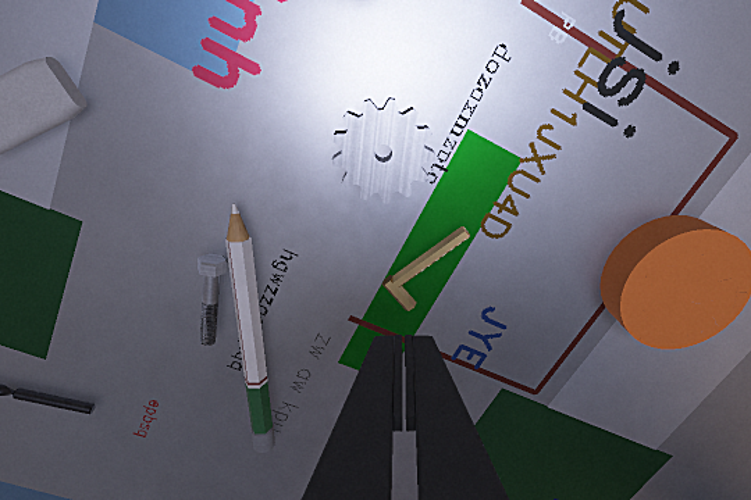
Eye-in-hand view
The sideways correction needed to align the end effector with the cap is 10.4 cm to the right.
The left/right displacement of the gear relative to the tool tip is 0.6 cm to the left.
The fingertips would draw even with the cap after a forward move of 3.6 cm.
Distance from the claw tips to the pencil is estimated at 7.2 cm.
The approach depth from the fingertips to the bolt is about 3.4 cm.
